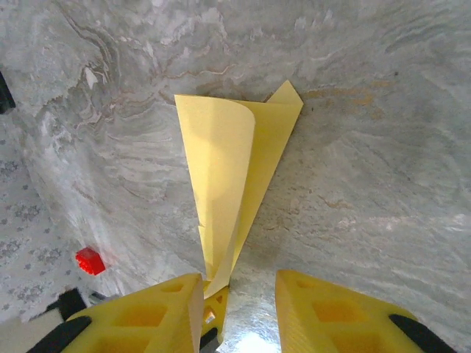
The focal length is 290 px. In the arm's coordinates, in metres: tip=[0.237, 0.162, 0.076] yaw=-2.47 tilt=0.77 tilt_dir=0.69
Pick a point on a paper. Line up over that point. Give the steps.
Paper: pixel (234, 139)
Going straight down, the gripper lands at: (333, 206)
Gap right in the picture ≈ -0.058 m
Gap up in the picture ≈ 0.022 m
Picture right, in the arm's axes = (cos(yaw), sin(yaw)) = (cos(-2.47), sin(-2.47)) = (-0.783, -0.622)
Picture up, in the arm's axes = (-sin(yaw), cos(yaw)) = (0.622, -0.783)
Move = gap right · picture right + gap up · picture up = -0.058 · (-0.783, -0.622) + 0.022 · (0.622, -0.783) = (0.059, 0.019) m
New position = tip + move = (0.237, 0.162) + (0.059, 0.019) = (0.296, 0.181) m
Distance to move = √(0.059² + 0.019²) = 0.062 m
Already lined up (within 0.02 m)? 0.062 ≥ 0.02, so no
